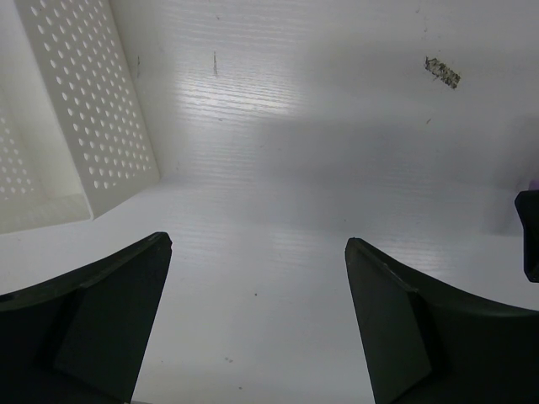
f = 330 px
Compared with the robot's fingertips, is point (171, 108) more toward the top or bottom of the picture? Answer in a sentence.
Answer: Point (171, 108) is nearer the top of the picture than the robot's fingertips.
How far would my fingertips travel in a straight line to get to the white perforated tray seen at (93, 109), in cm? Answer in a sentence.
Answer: The white perforated tray seen at (93, 109) is located 15.3 cm from the end effector's fingertips.
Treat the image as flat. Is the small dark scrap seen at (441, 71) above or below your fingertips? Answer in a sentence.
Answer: In the image, the small dark scrap seen at (441, 71) is above the fingertips.
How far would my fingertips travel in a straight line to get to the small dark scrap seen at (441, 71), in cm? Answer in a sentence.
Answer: The small dark scrap seen at (441, 71) is located 20.5 cm from the end effector's fingertips.
